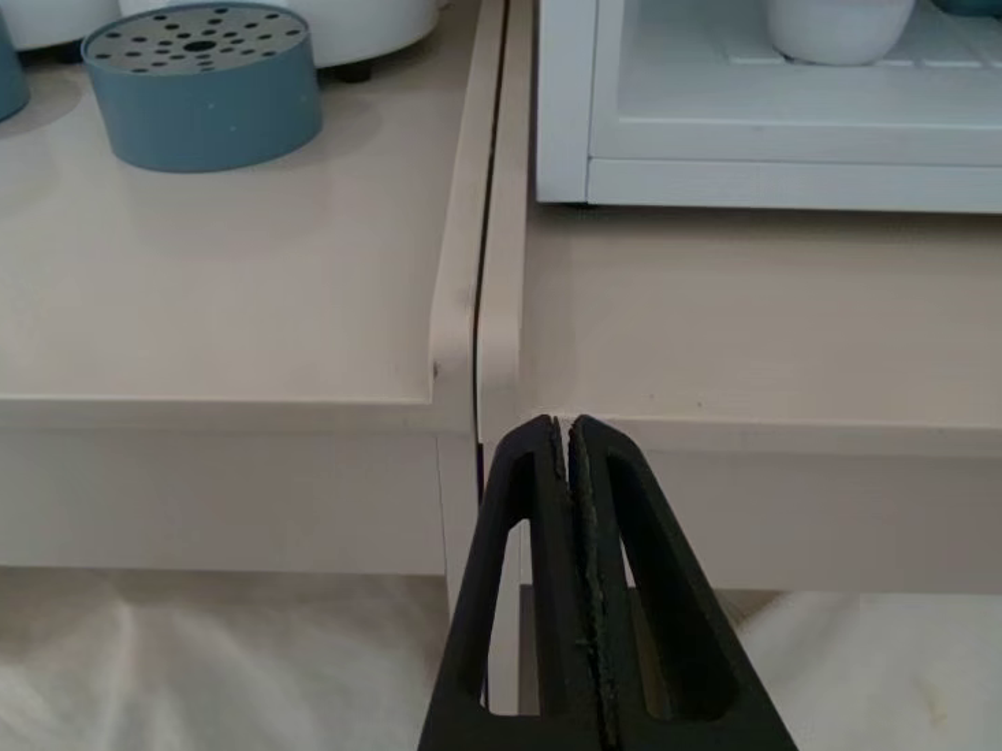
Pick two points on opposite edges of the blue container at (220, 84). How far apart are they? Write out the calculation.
Real span ≈ 11.3 cm
Edges: (99, 103), (315, 70)
Span in pixels = sqrt((315 - 99)^2 + (103 - 70)^2) = 219 px
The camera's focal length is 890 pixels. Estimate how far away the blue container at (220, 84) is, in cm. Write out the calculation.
Distance from the camera = focal length * real span / span in pixels = 890 * 11.3 / 219 = 45.9 cm
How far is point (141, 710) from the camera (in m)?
0.625
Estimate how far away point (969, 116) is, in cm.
37.0
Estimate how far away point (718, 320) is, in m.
0.354
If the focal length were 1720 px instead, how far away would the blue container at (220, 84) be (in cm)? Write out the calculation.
Distance from the camera = focal length * real span / span in pixels = 1720 * 11.3 / 219 = 88.7 cm
